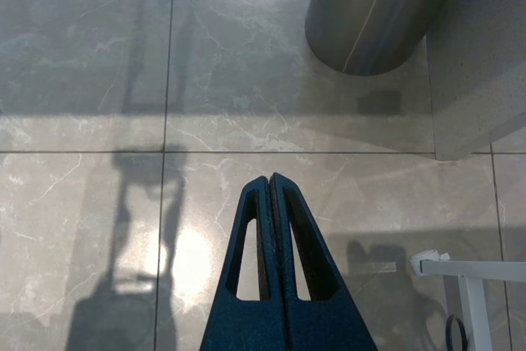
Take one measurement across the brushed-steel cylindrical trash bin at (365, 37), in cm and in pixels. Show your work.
Physical size ≈ 19.5 cm
Edges: (306, 37), (421, 37)
Apparent size = 421 − 306 = 115 px
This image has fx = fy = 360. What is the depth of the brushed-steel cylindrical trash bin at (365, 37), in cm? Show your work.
Depth = focal length × physical size / apparent size = 360 × 19.5 / 115 = 61.0 cm
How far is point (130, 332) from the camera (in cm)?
61.7
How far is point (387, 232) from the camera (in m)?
0.619
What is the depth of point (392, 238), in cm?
61.7
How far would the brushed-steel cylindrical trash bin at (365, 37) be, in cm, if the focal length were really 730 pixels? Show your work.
Depth = focal length × physical size / apparent size = 730 × 19.5 / 115 = 123.8 cm
